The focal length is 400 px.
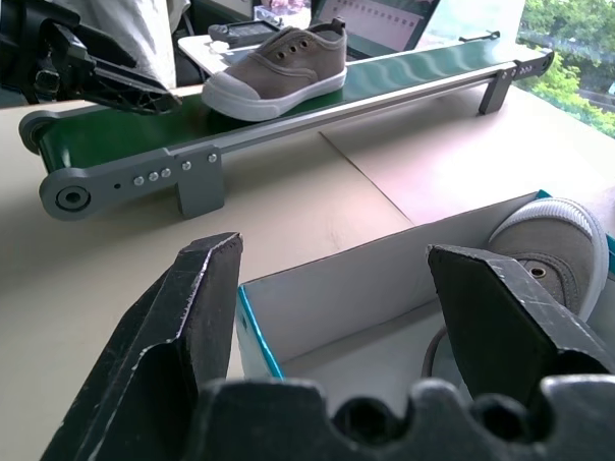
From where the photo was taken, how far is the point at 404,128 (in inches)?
20.97

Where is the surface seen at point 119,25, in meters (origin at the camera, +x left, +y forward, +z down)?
(0.348, 0.739, -0.380)

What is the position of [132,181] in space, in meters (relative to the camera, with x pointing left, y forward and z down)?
(0.133, 0.307, -0.037)

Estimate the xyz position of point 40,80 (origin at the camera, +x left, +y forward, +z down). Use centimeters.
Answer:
(16.4, 24.5, -9.2)

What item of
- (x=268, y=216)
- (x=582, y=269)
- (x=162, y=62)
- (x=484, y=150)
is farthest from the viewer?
(x=162, y=62)

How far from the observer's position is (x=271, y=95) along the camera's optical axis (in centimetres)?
37.4

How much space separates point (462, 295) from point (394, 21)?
86.9 centimetres

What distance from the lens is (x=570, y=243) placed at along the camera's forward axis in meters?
0.229

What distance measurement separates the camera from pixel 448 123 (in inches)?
21.91

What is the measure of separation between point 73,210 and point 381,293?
0.748ft

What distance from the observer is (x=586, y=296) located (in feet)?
0.697

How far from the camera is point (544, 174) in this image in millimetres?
479

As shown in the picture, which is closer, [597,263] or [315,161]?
[597,263]

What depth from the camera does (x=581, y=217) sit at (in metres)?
0.238

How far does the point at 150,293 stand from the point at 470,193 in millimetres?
422

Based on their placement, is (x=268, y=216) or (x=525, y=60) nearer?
(x=268, y=216)

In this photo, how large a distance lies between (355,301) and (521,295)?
189 millimetres

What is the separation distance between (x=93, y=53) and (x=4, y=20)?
0.058 m

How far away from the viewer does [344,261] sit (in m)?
0.221

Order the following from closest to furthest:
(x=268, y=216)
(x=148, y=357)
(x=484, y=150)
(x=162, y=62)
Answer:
(x=148, y=357) < (x=268, y=216) < (x=484, y=150) < (x=162, y=62)

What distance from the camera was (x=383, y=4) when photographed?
84.3 centimetres

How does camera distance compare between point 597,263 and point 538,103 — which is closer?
point 597,263

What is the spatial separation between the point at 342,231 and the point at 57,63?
0.248 m
